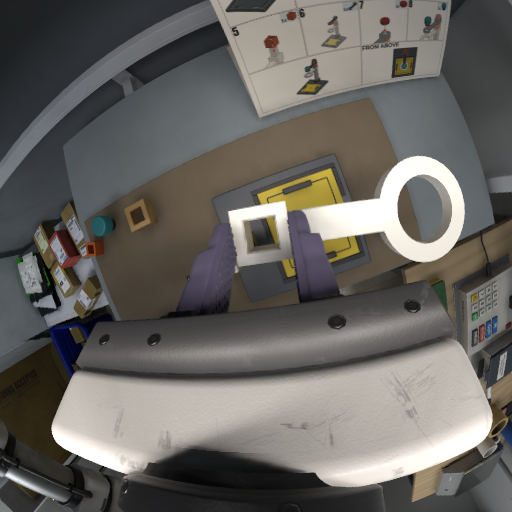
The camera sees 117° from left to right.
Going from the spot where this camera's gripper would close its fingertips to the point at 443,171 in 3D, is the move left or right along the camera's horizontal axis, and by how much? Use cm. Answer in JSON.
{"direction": "right", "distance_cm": 12.9}

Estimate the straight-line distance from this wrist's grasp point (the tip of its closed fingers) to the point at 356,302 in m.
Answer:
0.098

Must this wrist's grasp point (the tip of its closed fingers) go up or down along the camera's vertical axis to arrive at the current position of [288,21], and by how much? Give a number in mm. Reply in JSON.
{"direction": "up", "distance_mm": 319}

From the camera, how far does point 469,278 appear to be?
1.630 feet

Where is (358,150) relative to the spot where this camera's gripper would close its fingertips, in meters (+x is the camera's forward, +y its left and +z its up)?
(0.242, -0.179, 0.173)

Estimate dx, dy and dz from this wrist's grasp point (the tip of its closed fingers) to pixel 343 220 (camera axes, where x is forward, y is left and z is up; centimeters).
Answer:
(0.0, -5.2, 0.7)

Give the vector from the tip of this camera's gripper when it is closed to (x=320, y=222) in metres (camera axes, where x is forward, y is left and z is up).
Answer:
(0.002, -0.038, 0.006)

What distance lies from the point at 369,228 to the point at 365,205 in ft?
0.050

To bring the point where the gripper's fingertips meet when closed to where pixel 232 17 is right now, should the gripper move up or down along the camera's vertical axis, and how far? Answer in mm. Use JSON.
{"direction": "up", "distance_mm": 305}

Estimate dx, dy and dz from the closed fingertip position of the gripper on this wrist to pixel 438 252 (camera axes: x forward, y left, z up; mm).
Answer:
(-6, -127, -13)

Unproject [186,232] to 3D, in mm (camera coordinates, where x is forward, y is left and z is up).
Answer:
(455, 130, 44)

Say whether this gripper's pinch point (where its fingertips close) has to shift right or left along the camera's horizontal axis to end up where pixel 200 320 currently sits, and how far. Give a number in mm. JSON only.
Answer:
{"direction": "left", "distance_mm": 19}

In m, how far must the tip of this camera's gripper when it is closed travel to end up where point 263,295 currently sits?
0.301

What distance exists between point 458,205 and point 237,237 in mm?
160

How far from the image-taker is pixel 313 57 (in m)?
0.307

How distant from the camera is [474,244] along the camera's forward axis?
0.484 meters

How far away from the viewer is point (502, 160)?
509mm

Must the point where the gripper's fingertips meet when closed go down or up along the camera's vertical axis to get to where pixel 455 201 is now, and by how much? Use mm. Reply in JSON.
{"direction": "up", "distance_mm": 24}

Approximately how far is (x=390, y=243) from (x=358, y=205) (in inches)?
1.36

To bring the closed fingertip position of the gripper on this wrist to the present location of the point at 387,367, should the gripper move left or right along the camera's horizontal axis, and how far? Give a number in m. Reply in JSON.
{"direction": "right", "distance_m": 0.024}
